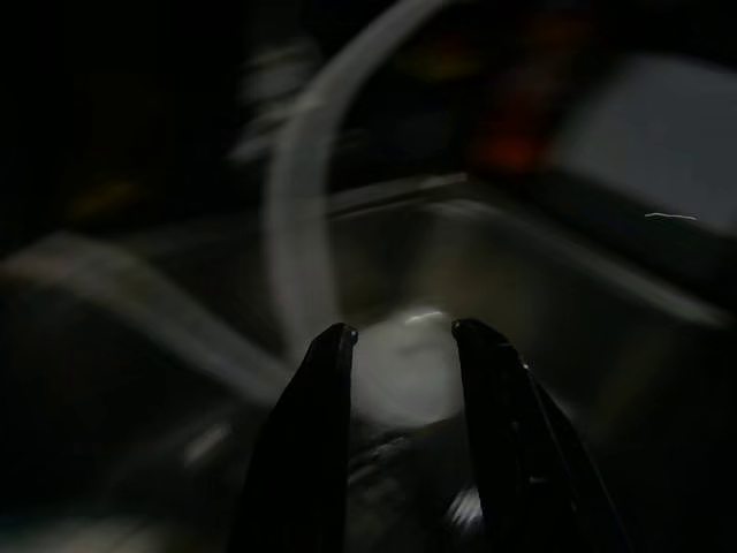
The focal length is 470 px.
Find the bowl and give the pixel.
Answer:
(402, 373)

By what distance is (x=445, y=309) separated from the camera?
50.1cm
